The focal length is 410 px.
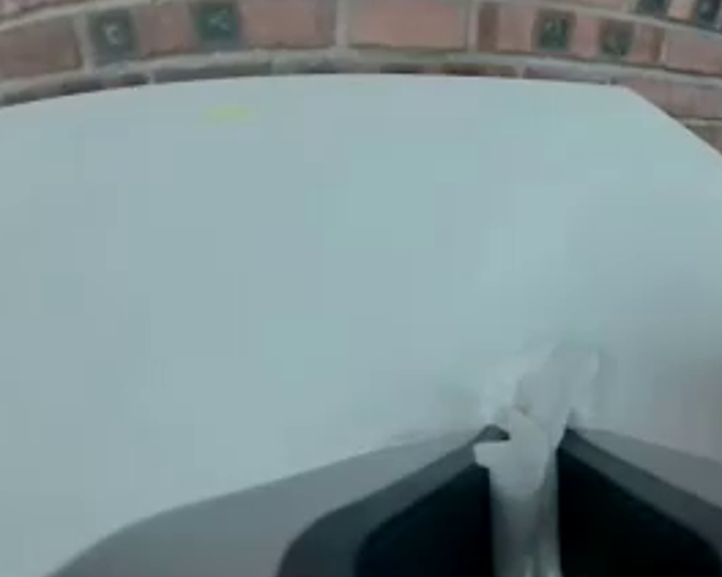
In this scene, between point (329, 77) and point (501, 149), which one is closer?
point (501, 149)

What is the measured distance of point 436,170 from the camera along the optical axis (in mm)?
247

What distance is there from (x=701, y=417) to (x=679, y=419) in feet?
0.033

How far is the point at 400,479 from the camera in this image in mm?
86

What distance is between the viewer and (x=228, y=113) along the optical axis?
0.313 m

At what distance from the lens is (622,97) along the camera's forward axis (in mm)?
333

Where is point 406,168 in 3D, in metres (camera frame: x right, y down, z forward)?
(0.025, -0.074, 0.251)

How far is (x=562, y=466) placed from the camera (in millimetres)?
90

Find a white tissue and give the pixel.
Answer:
(529, 490)

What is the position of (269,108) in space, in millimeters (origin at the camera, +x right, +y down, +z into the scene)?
(-77, -136, 316)

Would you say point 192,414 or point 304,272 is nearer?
point 192,414

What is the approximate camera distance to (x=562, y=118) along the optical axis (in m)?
0.296

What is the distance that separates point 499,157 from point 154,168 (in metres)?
0.225

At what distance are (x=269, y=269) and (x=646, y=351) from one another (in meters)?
0.171

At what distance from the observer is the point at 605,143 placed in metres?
0.266

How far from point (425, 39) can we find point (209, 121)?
0.206 meters

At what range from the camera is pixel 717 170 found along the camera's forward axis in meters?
0.229

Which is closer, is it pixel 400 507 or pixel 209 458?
pixel 400 507
